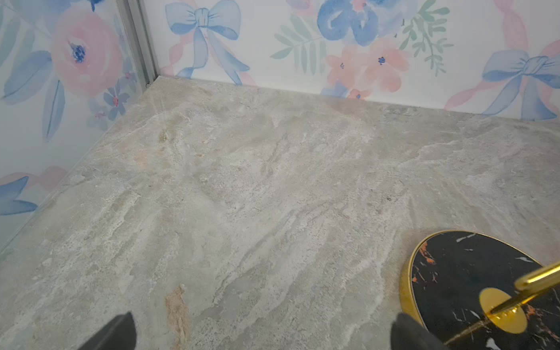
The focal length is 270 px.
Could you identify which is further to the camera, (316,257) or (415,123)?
(415,123)

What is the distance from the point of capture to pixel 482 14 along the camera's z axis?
0.44 m

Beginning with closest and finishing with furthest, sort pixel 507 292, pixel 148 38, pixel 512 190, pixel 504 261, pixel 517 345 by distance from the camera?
pixel 517 345, pixel 507 292, pixel 504 261, pixel 512 190, pixel 148 38

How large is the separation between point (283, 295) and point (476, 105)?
50.5 centimetres

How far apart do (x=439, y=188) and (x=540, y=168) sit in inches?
6.81

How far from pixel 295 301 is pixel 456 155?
1.082ft

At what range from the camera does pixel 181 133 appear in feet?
1.33

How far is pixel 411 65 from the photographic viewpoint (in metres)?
0.49

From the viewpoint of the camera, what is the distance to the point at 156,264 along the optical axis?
265 millimetres

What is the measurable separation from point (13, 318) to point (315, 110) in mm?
447

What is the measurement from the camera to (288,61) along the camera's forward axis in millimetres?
514

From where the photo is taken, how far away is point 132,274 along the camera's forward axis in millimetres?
255

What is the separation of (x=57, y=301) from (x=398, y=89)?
1.899ft

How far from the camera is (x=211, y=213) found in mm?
311

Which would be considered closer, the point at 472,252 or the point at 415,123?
the point at 472,252

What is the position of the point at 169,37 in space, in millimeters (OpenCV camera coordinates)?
(-217, -251, 509)

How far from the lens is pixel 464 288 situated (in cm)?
25.6

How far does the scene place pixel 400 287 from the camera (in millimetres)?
269

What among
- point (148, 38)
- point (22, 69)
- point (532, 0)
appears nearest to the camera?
point (22, 69)

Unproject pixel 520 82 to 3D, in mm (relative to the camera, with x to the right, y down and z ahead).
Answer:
(412, -149, 493)

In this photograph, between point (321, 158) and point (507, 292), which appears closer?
point (507, 292)

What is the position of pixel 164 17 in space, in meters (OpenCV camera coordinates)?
(-0.217, -0.275, 0.487)

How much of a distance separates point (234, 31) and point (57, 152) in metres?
0.34
